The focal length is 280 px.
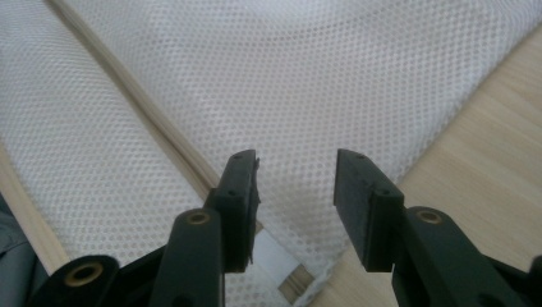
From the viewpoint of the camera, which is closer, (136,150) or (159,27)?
(136,150)

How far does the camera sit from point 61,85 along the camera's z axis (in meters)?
0.206

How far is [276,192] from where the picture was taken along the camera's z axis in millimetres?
161

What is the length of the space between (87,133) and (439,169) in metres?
0.228

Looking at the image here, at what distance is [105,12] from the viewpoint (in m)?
0.228

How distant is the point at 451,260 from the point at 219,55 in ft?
0.625

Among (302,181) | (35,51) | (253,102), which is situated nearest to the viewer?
(302,181)

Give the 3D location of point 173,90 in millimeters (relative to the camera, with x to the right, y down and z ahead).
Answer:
(-67, -44, 191)

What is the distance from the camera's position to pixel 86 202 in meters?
0.169

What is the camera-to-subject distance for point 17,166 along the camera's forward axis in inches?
7.17

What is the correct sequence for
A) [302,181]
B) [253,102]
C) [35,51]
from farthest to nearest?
[35,51] → [253,102] → [302,181]

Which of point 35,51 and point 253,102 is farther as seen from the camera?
point 35,51

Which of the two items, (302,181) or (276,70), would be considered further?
(276,70)

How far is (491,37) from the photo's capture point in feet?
0.615

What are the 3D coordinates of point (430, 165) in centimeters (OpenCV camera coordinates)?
(9.5, 0.7, 16.4)

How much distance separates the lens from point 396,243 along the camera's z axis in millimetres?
72

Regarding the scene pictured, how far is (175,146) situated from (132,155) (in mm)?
28

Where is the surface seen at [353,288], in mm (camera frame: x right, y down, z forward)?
(44, 70, 144)

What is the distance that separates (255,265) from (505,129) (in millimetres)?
170

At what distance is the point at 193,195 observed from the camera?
0.166m

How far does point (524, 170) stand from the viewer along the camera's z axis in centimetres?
15.7

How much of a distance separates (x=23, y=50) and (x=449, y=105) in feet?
1.046
